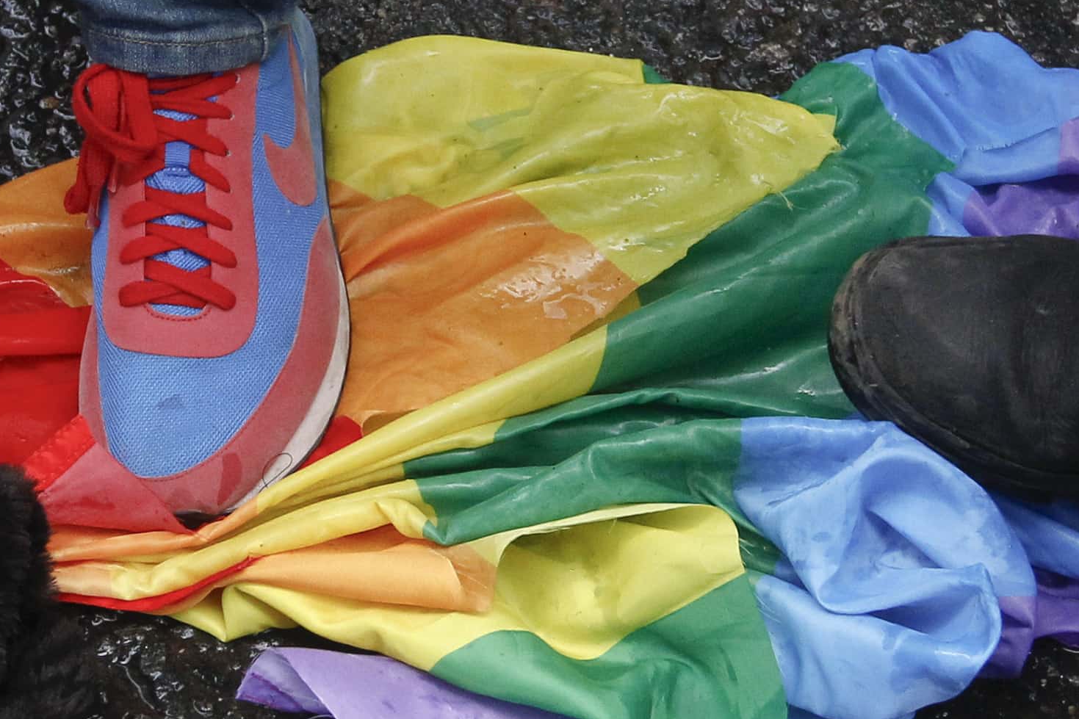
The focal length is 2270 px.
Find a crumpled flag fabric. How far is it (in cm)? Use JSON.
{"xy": [623, 421], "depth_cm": 85.7}
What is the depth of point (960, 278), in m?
0.847
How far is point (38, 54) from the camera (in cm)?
99.9
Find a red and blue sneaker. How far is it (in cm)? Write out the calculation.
Location: (198, 295)
Edge pixels: (167, 526), (301, 17)
Apparent span = sqrt((301 - 167)^2 + (526 - 17)^2) = 526 px
True span ≈ 20.0 cm
Depth = focal length * true span / apparent span = 2270 * 20.0 / 526 = 86.3 cm
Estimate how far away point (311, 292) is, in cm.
87.8
